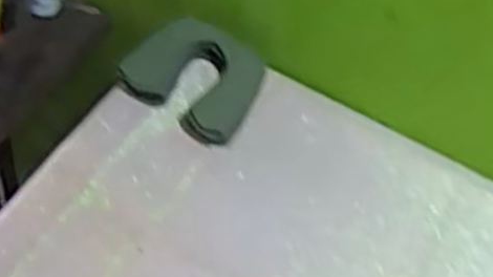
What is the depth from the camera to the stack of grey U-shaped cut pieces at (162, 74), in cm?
104.3
